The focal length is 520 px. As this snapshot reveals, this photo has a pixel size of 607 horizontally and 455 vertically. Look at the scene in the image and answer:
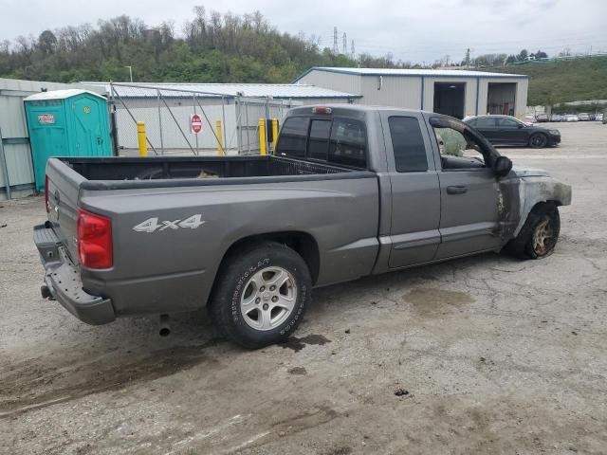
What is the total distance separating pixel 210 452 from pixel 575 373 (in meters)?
2.51

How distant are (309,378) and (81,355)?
178 centimetres

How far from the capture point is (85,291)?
3.37 metres

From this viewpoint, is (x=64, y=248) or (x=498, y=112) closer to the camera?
(x=64, y=248)

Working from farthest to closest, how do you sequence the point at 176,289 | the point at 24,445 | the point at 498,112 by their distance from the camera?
the point at 498,112 > the point at 176,289 > the point at 24,445

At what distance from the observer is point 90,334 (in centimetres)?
432

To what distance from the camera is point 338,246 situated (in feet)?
13.9

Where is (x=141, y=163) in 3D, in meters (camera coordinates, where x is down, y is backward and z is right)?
(-0.65, -5.28, -1.64)

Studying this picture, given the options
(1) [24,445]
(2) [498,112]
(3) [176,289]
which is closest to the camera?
(1) [24,445]

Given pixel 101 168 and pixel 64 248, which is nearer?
pixel 64 248

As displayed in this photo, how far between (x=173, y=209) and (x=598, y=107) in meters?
86.0

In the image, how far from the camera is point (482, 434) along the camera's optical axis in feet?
9.59

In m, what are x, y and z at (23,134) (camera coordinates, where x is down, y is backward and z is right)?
(-2.01, -11.18, -6.04)

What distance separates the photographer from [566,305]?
483cm

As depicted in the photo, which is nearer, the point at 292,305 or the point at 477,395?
the point at 477,395

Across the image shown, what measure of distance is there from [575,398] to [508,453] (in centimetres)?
81

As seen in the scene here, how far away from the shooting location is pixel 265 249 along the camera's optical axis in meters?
3.84

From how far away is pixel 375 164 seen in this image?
4469 mm

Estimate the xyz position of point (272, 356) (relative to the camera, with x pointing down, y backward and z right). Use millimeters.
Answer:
(968, -3883, -231)

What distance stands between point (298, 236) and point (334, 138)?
128cm

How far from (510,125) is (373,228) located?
73.3ft

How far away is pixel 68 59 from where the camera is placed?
7706 centimetres

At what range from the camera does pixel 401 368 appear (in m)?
3.68
